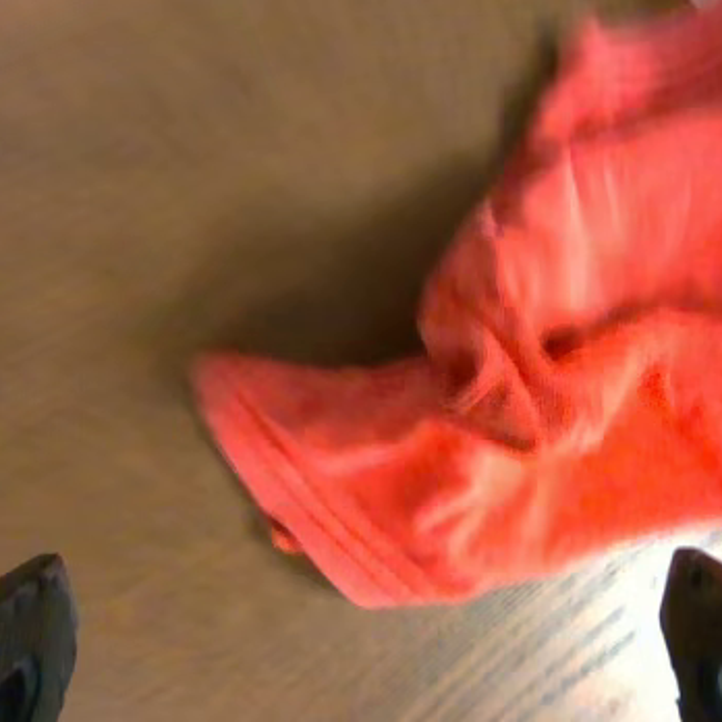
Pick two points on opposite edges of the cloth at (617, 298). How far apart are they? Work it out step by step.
Actual size ≈ 19.3 cm
Endpoints: (610, 30), (625, 538)
Size in pixels = √((625 − 610)² + (538 − 30)²) = 508 px
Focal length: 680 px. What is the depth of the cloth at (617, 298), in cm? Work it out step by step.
Depth = focal length × actual size / size in pixels = 680 × 19.3 / 508 = 25.8 cm
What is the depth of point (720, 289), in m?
0.255
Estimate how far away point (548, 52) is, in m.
0.259
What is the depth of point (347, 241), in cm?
22.5
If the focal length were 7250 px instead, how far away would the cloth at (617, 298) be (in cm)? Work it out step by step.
Depth = focal length × actual size / size in pixels = 7250 × 19.3 / 508 = 275.4 cm
